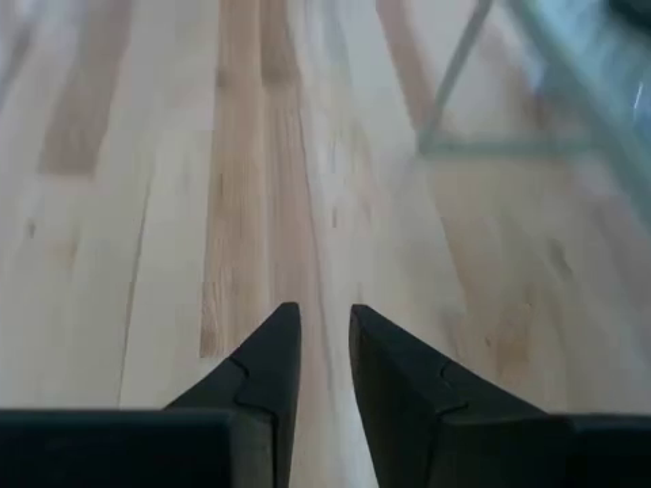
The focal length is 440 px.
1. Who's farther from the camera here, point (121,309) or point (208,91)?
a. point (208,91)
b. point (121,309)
a
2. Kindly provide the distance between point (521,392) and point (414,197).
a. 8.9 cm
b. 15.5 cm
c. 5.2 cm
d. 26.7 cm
b
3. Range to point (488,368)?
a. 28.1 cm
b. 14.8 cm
a
